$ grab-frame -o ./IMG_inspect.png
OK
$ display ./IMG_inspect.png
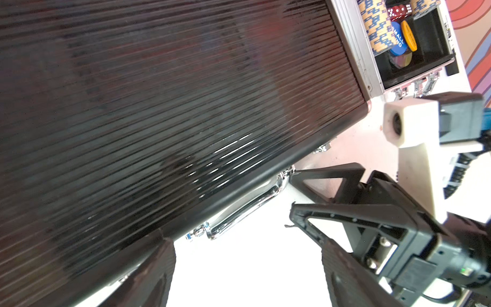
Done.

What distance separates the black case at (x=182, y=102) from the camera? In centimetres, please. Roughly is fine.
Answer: 12
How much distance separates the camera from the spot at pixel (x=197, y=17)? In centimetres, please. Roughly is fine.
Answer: 13
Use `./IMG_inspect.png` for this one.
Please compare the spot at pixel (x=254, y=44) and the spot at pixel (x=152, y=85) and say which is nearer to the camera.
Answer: spot at pixel (x=152, y=85)
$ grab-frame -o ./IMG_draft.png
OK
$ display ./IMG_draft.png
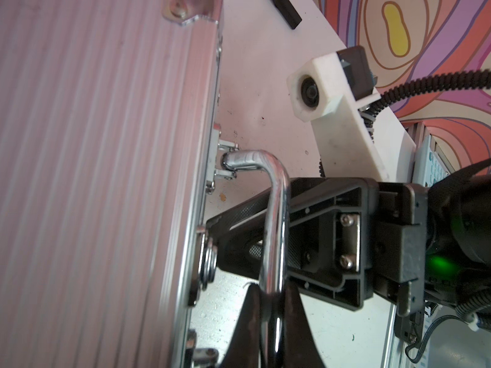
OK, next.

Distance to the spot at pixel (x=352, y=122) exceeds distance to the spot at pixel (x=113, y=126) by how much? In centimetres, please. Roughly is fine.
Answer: 5
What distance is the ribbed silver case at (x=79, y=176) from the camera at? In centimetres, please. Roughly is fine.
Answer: 7
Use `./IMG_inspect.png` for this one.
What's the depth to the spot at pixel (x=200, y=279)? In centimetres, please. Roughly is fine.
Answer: 17
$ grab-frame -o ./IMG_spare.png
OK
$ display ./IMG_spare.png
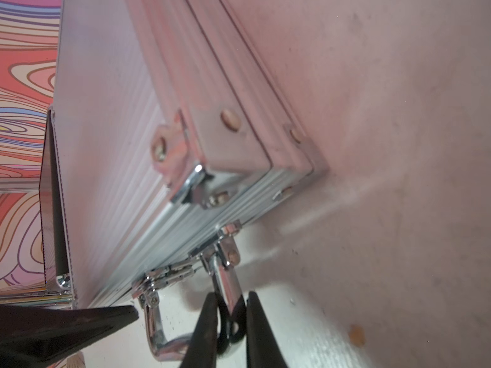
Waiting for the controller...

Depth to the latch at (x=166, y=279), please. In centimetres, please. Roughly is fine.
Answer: 12
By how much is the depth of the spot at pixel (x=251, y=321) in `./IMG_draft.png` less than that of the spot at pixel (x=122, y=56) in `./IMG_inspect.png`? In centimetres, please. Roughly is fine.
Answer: 4
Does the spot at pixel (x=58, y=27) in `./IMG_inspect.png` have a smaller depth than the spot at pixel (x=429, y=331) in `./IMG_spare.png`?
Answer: no
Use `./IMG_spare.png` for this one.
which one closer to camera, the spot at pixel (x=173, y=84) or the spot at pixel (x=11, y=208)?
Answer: spot at pixel (x=173, y=84)
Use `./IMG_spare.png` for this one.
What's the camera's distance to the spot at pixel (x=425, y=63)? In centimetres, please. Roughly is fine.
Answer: 7
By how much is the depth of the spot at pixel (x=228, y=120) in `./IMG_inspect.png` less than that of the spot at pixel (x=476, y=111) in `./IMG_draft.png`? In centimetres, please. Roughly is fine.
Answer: 23
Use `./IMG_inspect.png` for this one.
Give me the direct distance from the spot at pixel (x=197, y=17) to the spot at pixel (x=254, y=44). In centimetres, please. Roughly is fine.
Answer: 5
